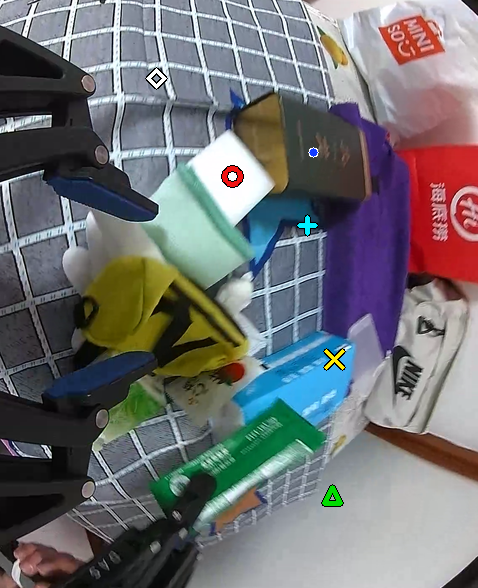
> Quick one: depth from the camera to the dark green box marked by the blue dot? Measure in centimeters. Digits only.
16.2
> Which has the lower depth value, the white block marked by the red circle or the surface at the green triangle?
white block marked by the red circle
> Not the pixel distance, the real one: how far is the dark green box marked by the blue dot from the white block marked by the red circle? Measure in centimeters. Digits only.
6.8
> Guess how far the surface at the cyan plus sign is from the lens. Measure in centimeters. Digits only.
25.6
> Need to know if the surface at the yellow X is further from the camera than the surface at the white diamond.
yes
